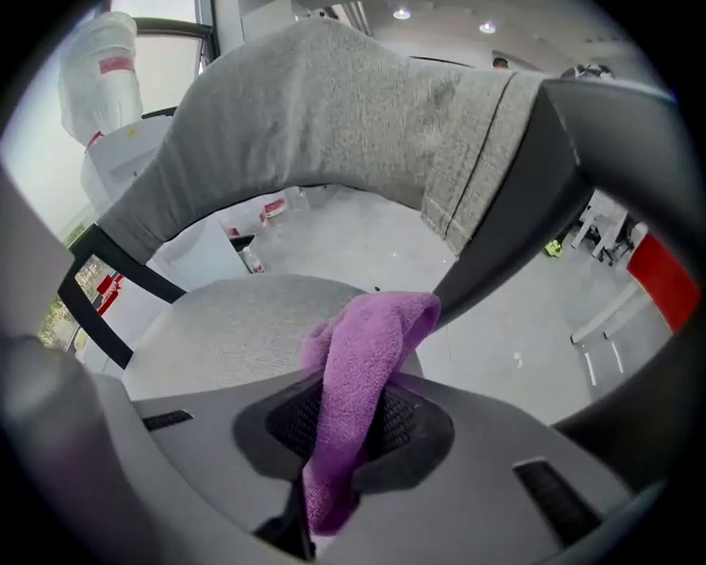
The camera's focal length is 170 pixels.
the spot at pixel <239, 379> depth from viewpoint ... 13.3 cm
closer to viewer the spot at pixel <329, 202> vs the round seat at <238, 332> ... the round seat at <238, 332>
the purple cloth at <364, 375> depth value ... 7.4 cm
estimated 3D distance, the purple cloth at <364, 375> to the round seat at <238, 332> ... 16.7 cm
